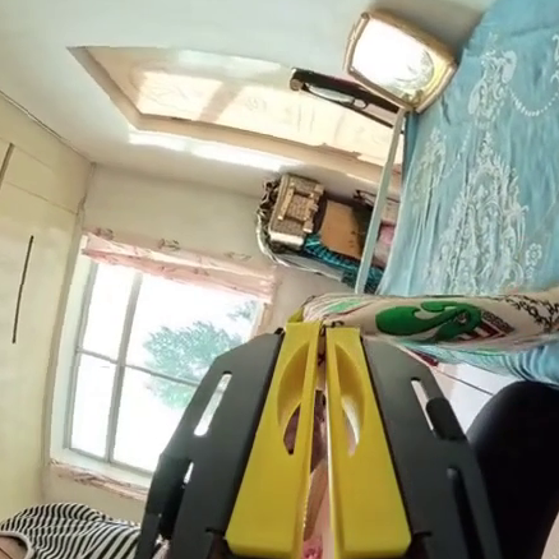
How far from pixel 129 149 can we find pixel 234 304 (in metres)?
2.334

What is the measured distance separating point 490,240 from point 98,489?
5.723 metres

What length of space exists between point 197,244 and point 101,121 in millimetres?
1889

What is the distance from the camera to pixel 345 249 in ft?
12.125

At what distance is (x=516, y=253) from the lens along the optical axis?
67.6 centimetres

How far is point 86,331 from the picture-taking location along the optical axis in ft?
16.347

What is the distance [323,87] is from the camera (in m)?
2.006

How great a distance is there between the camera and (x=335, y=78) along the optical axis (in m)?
1.961

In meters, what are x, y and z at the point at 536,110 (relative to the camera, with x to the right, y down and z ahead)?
(0.601, -0.437, 0.685)

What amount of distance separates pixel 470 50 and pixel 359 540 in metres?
1.656

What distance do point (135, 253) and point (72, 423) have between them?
2.953 meters

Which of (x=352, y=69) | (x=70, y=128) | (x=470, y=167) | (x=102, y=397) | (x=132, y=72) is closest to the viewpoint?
(x=470, y=167)

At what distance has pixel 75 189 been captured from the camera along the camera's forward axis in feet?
14.753

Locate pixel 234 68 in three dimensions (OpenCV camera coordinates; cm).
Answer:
(-32.3, -141.0, 220.3)

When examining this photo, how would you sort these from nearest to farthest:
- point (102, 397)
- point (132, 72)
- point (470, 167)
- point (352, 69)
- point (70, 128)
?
1. point (470, 167)
2. point (352, 69)
3. point (132, 72)
4. point (70, 128)
5. point (102, 397)

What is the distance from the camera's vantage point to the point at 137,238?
4.589m

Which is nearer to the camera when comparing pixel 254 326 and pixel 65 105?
pixel 65 105

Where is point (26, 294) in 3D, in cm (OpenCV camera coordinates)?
(-319.4, 7.3, 393.1)

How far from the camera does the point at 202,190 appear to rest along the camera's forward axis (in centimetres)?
457.9

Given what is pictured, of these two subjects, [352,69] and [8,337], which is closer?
[352,69]

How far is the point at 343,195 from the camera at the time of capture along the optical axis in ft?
12.386

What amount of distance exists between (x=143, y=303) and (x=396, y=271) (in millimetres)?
4145

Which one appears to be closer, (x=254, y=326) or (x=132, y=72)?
(x=132, y=72)
